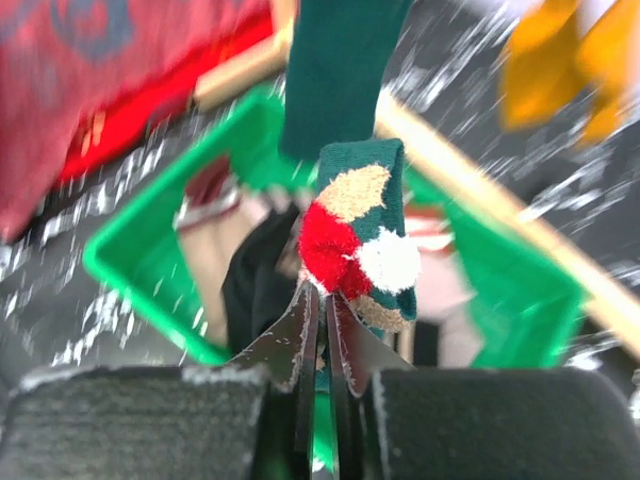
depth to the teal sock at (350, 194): 12.7 cm
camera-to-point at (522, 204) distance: 44.4 cm
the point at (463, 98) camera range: 50.7 cm
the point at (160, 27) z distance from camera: 47.2 cm
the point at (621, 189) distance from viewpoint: 45.4 cm
